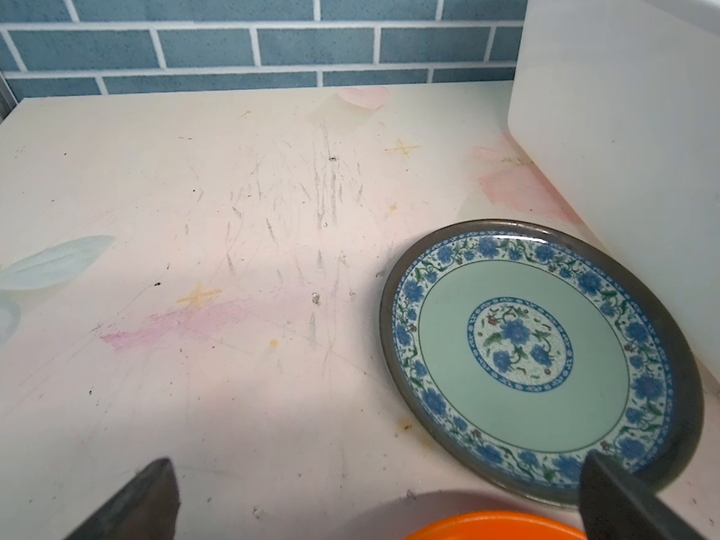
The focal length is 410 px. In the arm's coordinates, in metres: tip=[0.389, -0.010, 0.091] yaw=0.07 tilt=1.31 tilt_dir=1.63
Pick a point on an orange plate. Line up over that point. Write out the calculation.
Orange plate: at (479, 539)
Where the gripper would land: below the image
Offset right in the image ~ 0.040 m
Offset up in the image ~ 0.005 m
Image right, in the arm's axes = (cos(yaw), sin(yaw)) = (cos(0.07), sin(0.07)) = (0.998, 0.070)
Image up, in the arm's axes = (-sin(yaw), cos(yaw)) = (-0.070, 0.998)
Move = offset right * image right + offset up * image up = 0.040 * (0.998, 0.070) + 0.005 * (-0.070, 0.998) = (0.040, 0.008) m
Target = tip + move = (0.389, -0.010) + (0.040, 0.008) = (0.429, -0.002) m
Length of the move = sqrt(0.040**2 + 0.008**2) = 0.041 m
Lined up to begin with (within 0.02 m)? 0.041 >= 0.02, so no
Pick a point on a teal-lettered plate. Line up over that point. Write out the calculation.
Teal-lettered plate: at (540, 356)
Where the gripper would land: below the image
Offset right in the image ~ 0.091 m
Offset up in the image ~ 0.082 m
Image right, in the arm's axes = (cos(yaw), sin(yaw)) = (cos(0.07), sin(0.07)) = (0.998, 0.070)
Image up, in the arm's axes = (-sin(yaw), cos(yaw)) = (-0.070, 0.998)
Move = offset right * image right + offset up * image up = 0.091 * (0.998, 0.070) + 0.082 * (-0.070, 0.998) = (0.085, 0.088) m
Target = tip + move = (0.389, -0.010) + (0.085, 0.088) = (0.474, 0.078) m
Length of the move = sqrt(0.085**2 + 0.088**2) = 0.122 m
Lined up to begin with (within 0.02 m)? 0.122 >= 0.02, so no
